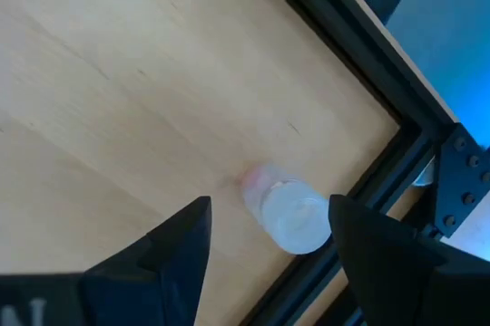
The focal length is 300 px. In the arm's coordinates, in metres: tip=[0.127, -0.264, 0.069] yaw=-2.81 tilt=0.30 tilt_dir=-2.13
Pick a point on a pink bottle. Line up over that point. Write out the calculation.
Pink bottle: pixel (290, 210)
Going straight down, the gripper lands at: (227, 171)
Offset right in the image ~ 0.019 m
Offset up in the image ~ -0.007 m
Image right, in the arm's axes = (cos(yaw), sin(yaw)) = (cos(-2.81), sin(-2.81)) = (-0.946, -0.326)
Image up, in the arm's axes = (-sin(yaw), cos(yaw)) = (0.326, -0.946)
Move = offset right * image right + offset up * image up = 0.019 * (-0.946, -0.326) + (-0.007) * (0.326, -0.946) = (-0.020, 0.000) m
Goal = tip + move = (0.127, -0.264) + (-0.020, 0.000) = (0.107, -0.264) m
Distance to move = sqrt((-0.020)**2 + 0.000**2) = 0.02000 m
Lined up before moving (within 0.02 m)? 0.02000 >= 0.02, so no
